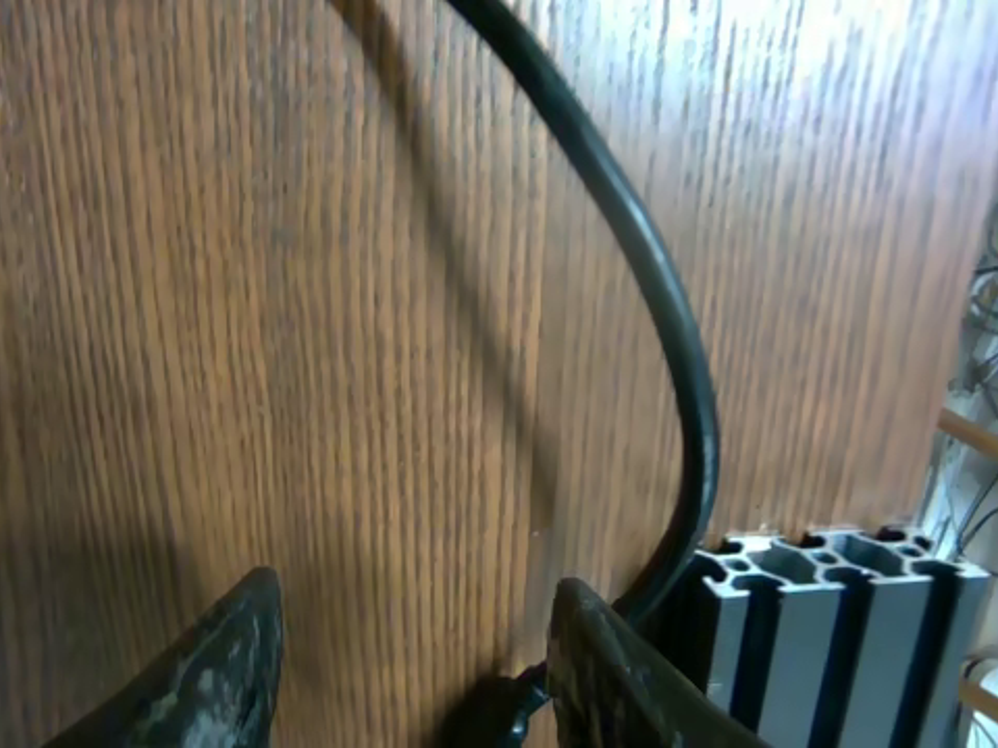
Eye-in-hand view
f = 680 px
gripper tip distance to the aluminium rail located at (822, 611) (centimeters): 8.8
